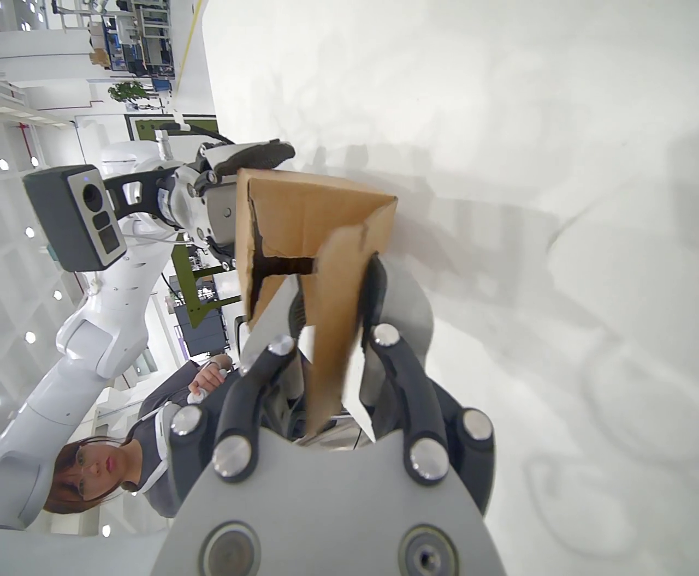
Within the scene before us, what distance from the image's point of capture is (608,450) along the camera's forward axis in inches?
4.15

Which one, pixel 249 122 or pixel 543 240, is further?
pixel 249 122

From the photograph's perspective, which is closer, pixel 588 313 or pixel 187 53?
pixel 588 313

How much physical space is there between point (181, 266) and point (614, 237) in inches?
39.40

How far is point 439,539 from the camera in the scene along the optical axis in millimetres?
44

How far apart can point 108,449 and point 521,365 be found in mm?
952

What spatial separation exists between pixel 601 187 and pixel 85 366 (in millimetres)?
574

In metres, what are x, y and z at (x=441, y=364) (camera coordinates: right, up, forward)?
(0.073, -0.066, 0.188)

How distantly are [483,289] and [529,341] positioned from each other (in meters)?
0.03

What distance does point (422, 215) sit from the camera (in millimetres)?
167

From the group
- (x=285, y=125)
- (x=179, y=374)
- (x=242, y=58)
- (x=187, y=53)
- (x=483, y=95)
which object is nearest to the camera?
(x=483, y=95)

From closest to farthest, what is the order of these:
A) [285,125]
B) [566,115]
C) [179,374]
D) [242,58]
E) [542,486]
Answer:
[566,115] < [542,486] < [285,125] < [242,58] < [179,374]

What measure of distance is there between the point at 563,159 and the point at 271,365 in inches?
5.32

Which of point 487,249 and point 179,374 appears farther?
point 179,374

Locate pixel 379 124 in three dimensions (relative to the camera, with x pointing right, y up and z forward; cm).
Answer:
(2.6, 10.4, 17.7)

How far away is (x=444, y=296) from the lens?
6.65 inches

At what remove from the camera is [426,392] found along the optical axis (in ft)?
0.23

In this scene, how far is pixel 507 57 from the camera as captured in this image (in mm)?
104

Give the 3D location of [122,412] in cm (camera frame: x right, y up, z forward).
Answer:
(-379.4, -239.2, 421.0)

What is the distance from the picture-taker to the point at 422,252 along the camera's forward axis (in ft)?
0.58

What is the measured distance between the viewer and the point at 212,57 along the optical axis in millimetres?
468

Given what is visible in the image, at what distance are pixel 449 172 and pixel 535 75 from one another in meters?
0.06

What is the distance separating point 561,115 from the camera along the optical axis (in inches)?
3.72
